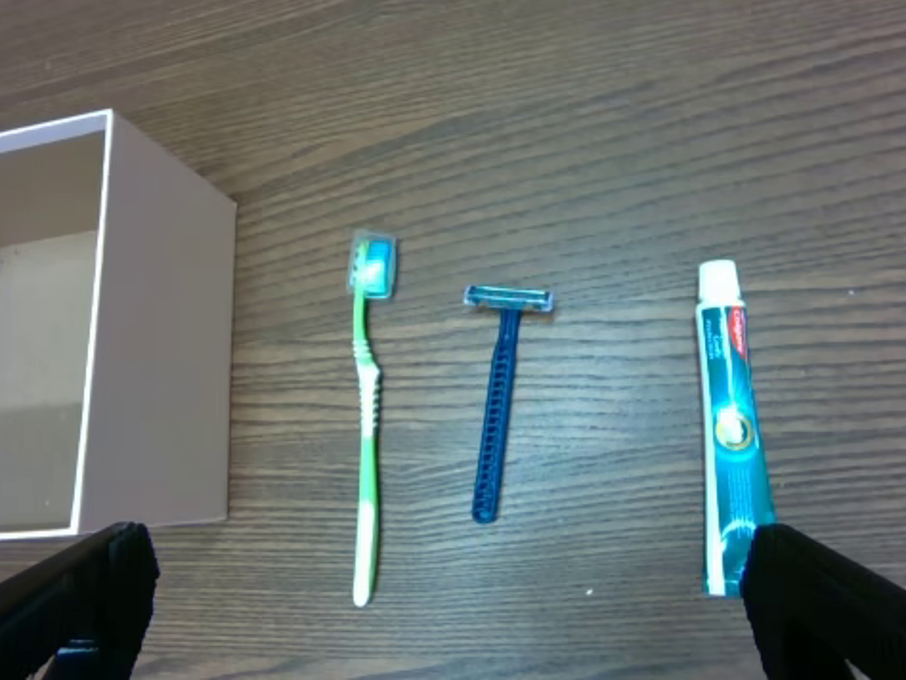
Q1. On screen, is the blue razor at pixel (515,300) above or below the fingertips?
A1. Above.

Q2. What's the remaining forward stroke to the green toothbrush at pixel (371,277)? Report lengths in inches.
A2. 9.5 in.

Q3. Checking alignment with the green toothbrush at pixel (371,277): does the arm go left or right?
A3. Left.

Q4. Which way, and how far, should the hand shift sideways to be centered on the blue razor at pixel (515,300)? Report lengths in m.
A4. Right 0.036 m.

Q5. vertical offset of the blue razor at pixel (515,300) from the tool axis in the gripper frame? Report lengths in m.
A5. Down 0.041 m.

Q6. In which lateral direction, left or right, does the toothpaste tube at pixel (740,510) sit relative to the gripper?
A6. Right.

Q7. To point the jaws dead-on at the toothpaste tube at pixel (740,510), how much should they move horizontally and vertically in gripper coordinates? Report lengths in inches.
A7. Right 5.0 in, down 4.1 in.

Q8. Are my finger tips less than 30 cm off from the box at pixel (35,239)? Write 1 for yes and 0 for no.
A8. 0

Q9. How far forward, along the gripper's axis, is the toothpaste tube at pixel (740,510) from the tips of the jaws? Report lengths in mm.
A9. 134 mm.

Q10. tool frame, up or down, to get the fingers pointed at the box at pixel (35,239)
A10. Down.

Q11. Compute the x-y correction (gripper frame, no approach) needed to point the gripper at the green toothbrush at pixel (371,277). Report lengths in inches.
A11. Left 1.5 in, down 1.5 in.

